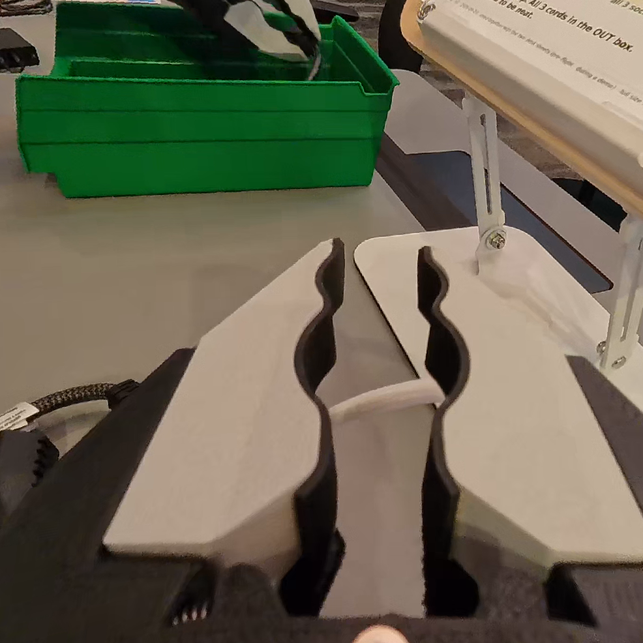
<question>What is the distance between the camera and the spot at pixel (151, 272)? Reply in plain English.</question>
<answer>About 39.3 centimetres.</answer>
<question>Depth of the spot at pixel (541, 193) from the viewer? Reply in plain English.</question>
<answer>It's about 51.4 centimetres away.</answer>
<question>Looking at this photo, is the spot at pixel (220, 0) or the spot at pixel (242, 566) farther from where the picture was taken? Reply in plain English.</question>
<answer>That's the spot at pixel (220, 0).</answer>
<question>Depth check: is the spot at pixel (137, 70) in front of the spot at pixel (49, 342) from the camera's point of view?</question>
<answer>nope</answer>
